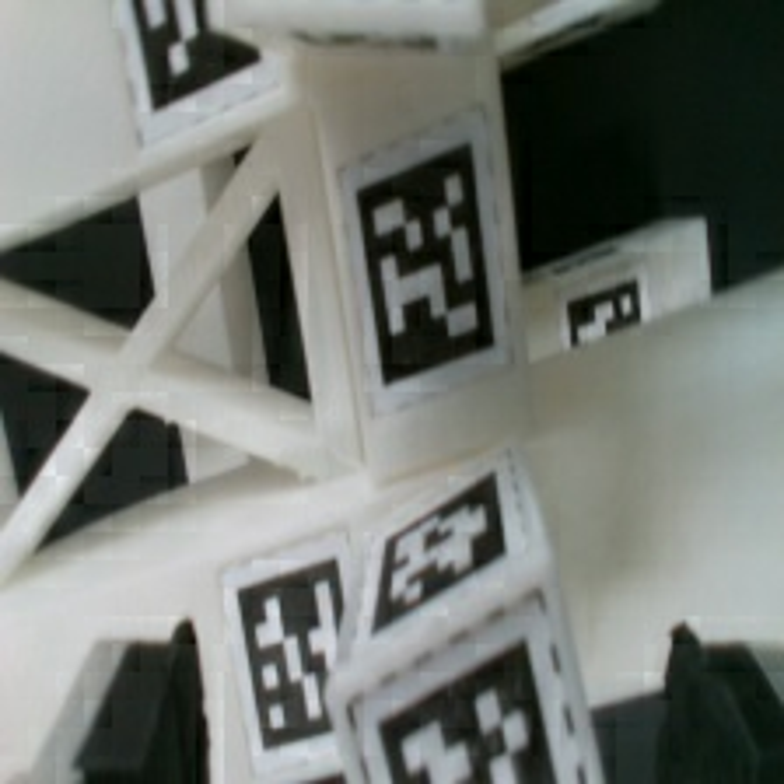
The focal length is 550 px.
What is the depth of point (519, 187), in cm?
18.7
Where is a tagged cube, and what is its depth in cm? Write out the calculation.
Location: (456, 663)
Opposite edges: (338, 666), (560, 615)
Apparent size = √((560 − 338)² + (666 − 615)²) = 228 px
Actual size ≈ 2.8 cm
Distance from the camera = focal length × actual size ÷ apparent size = 550 × 2.8 ÷ 228 = 6.8 cm
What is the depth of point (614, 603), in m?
0.099
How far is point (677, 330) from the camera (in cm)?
10.4
